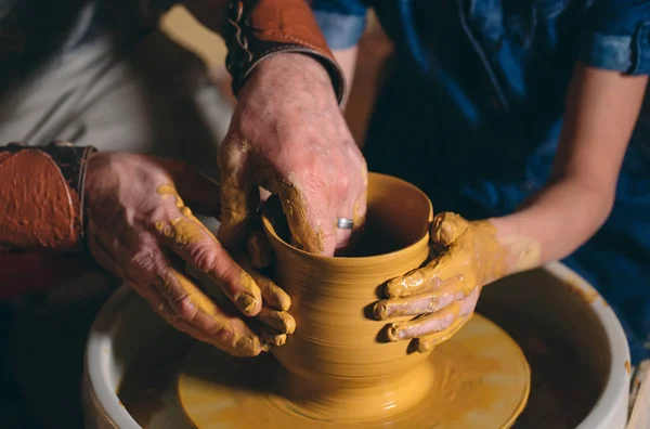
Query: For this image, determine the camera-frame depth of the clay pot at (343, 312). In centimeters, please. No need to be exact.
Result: roughly 78 cm
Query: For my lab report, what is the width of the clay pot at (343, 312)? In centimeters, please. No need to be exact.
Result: roughly 12 cm
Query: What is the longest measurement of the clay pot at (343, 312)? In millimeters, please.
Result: roughly 185 mm
